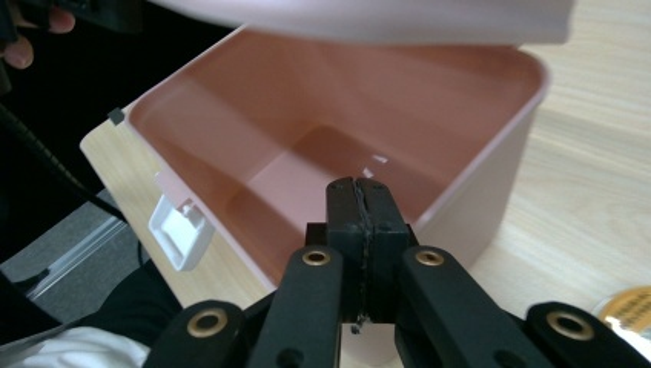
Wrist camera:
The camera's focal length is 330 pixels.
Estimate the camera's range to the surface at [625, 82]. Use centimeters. Maybe 29 centimeters.
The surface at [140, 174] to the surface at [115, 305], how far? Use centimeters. Just about 15 centimeters.
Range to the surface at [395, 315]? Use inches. I'd say 3 inches.
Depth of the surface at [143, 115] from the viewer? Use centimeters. 24 centimeters or so.
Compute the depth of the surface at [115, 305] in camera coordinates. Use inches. About 14 inches.
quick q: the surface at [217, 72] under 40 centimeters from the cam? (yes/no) yes
